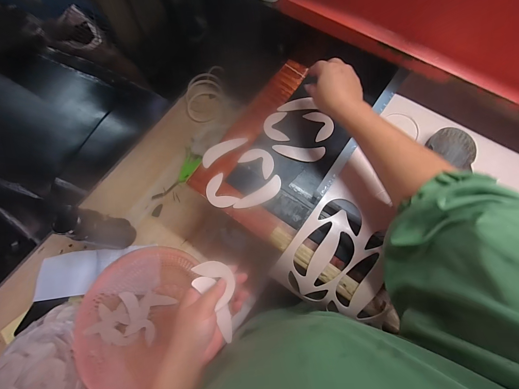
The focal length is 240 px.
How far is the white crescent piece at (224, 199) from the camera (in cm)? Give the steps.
Opposite edges: (212, 178), (230, 206)
True size ≈ 6.5 cm
Size in the image = sqrt((230 - 212)^2 + (206 - 178)^2) = 33 px
Depth = focal length * true size / size in the image = 240 * 6.5 / 33 = 47.3 cm
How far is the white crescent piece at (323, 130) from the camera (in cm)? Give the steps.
Opposite edges: (312, 112), (326, 139)
True size ≈ 6.3 cm
Size in the image = sqrt((326 - 312)^2 + (139 - 112)^2) = 30 px
Depth = focal length * true size / size in the image = 240 * 6.3 / 30 = 50.4 cm
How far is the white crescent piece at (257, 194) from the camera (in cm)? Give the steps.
Opposite edges: (235, 208), (279, 176)
True size ≈ 10.4 cm
Size in the image = sqrt((279 - 235)^2 + (208 - 176)^2) = 54 px
Depth = focal length * true size / size in the image = 240 * 10.4 / 54 = 46.2 cm
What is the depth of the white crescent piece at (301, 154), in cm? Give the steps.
Opposite edges: (272, 149), (325, 151)
True size ≈ 10.5 cm
Size in the image = sqrt((325 - 272)^2 + (151 - 149)^2) = 53 px
Depth = focal length * true size / size in the image = 240 * 10.5 / 53 = 47.5 cm
